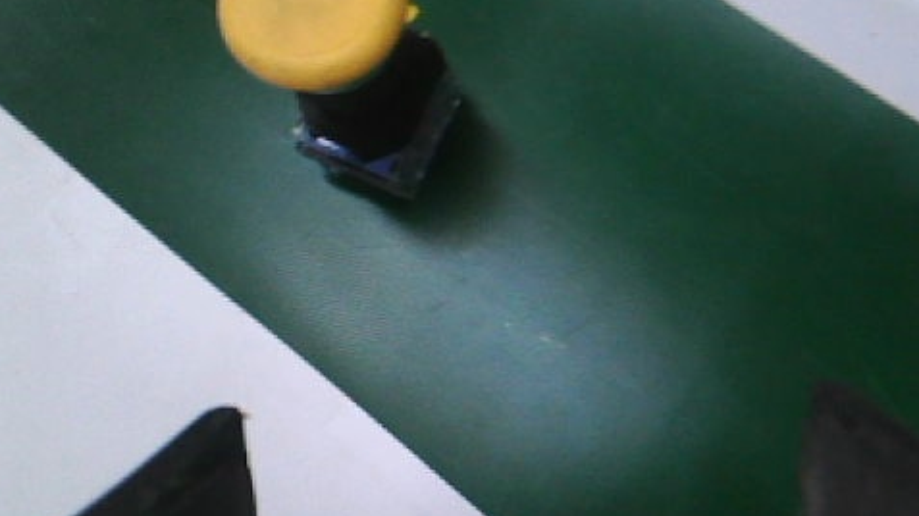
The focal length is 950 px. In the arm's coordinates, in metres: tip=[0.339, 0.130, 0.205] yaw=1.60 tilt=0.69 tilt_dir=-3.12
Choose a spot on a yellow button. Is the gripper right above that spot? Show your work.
Yellow button: pixel (313, 6)
Spot straight below the gripper: (539, 502)
Error right in the image: about -0.042 m
Error up in the image: about 0.090 m
Image right, in the arm's axes = (cos(yaw), sin(yaw)) = (cos(1.60), sin(1.60)) = (-0.029, 1.000)
Image up, in the arm's axes = (-sin(yaw), cos(yaw)) = (-1.000, -0.029)
Move = error right * image right + error up * image up = -0.042 * (-0.029, 1.000) + 0.090 * (-1.000, -0.029) = (-0.089, -0.045) m
New position = tip + move = (0.339, 0.130) + (-0.089, -0.045) = (0.250, 0.085) m
Length of the move = sqrt((-0.089)^2 + (-0.045)^2) = 0.100 m
Lined up (within 0.02 m)? 0.100 >= 0.02, so no
